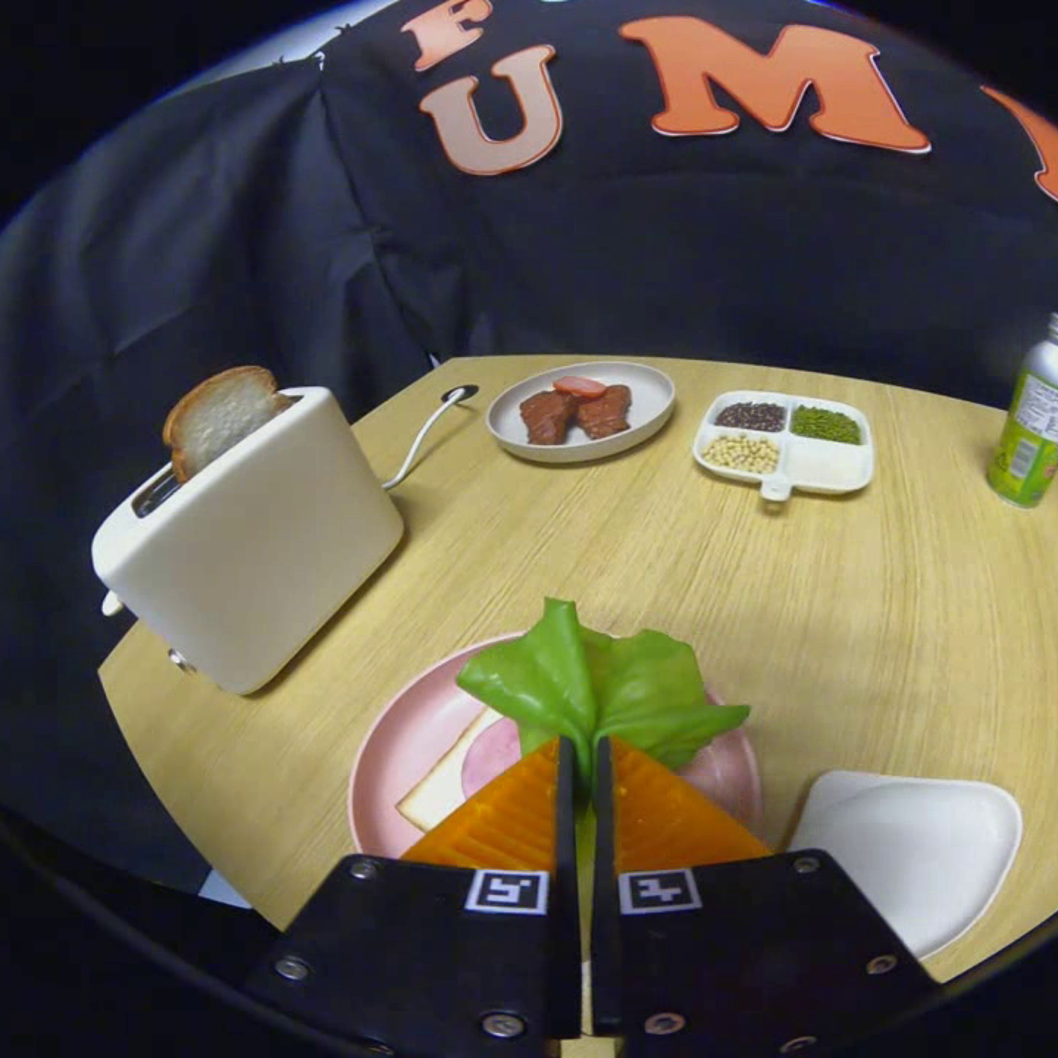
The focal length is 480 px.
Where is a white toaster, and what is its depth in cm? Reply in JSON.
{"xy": [238, 553], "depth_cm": 24.9}
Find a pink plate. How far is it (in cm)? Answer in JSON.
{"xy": [415, 732], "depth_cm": 22.4}
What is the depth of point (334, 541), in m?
0.317
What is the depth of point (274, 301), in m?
0.732
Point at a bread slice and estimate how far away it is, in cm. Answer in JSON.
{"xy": [225, 409], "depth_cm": 23.3}
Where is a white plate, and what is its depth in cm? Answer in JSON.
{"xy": [616, 372], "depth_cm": 55.0}
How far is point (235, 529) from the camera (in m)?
0.243
